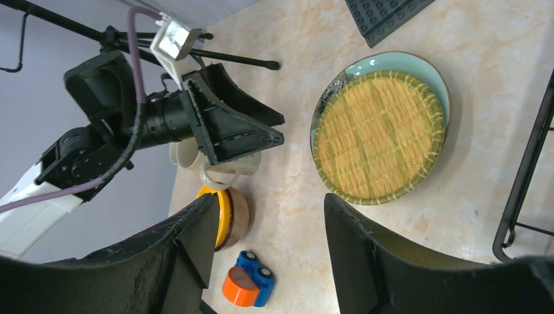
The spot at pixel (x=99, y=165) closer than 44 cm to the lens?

yes

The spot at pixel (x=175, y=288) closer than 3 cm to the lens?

no

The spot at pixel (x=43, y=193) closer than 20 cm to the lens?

no

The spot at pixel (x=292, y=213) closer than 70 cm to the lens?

yes

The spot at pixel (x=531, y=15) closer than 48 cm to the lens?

yes

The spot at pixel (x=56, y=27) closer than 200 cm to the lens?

yes

